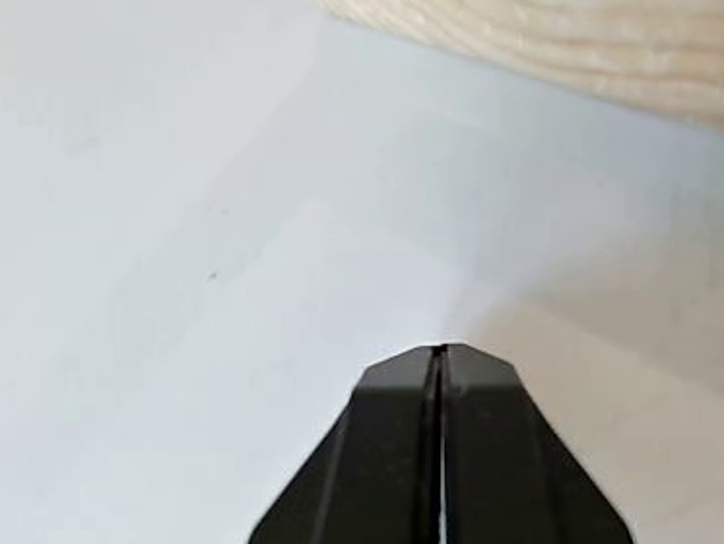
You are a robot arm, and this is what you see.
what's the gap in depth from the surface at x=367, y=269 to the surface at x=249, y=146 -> approx. 1.1 inches
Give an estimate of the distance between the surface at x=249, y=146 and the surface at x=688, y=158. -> approx. 3.9 inches
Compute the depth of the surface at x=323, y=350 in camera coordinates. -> approx. 4.6 inches
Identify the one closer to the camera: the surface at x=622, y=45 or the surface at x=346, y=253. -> the surface at x=622, y=45
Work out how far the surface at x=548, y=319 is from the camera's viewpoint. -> approx. 4.1 inches
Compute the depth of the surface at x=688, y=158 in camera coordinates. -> approx. 4.1 inches
